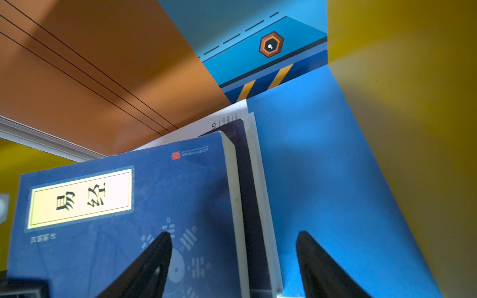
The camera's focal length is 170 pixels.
### If only the right half of the picture were kept, would the part of the blue board at column 330, row 196 be cropped out?
a: yes
b: no
b

### Would the part of the blue board at column 330, row 196 be in the half of this photo touching the neighbouring image if the neighbour went on the left?
a: no
b: yes
a

